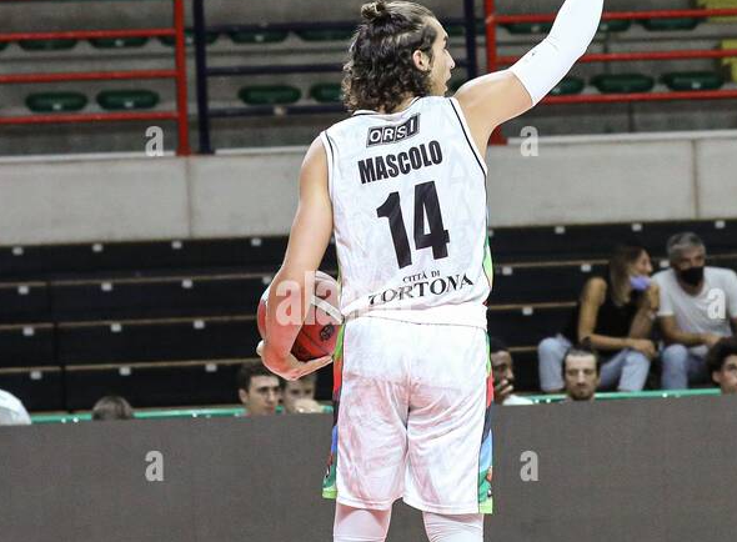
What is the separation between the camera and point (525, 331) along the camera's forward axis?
13315mm

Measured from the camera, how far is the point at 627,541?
904 centimetres

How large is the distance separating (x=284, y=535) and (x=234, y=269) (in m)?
5.14

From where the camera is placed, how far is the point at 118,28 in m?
17.9

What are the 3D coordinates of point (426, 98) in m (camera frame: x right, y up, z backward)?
(0.14, 0.41, -4.72)

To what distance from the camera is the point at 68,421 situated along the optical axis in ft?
30.0

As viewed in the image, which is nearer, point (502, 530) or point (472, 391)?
point (472, 391)

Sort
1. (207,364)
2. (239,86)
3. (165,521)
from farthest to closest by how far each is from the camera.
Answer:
1. (239,86)
2. (207,364)
3. (165,521)

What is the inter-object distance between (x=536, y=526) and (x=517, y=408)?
55cm

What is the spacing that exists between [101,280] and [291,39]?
4836 millimetres

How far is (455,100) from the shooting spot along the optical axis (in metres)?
4.73

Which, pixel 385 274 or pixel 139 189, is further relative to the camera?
pixel 139 189

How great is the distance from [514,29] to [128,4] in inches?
142

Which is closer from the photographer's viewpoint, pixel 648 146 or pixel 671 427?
pixel 671 427

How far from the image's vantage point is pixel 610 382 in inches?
445

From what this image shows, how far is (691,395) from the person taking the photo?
918 centimetres

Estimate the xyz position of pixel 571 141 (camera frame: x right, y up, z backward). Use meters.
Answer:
(1.49, 0.95, -14.50)

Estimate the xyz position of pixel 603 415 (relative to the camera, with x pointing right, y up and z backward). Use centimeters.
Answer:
(110, -67, -912)

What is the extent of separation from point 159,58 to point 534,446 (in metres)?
9.46

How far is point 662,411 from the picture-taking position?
9.15 metres

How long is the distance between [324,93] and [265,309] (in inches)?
492

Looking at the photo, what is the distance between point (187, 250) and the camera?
46.2ft

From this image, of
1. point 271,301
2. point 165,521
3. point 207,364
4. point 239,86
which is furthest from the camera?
point 239,86
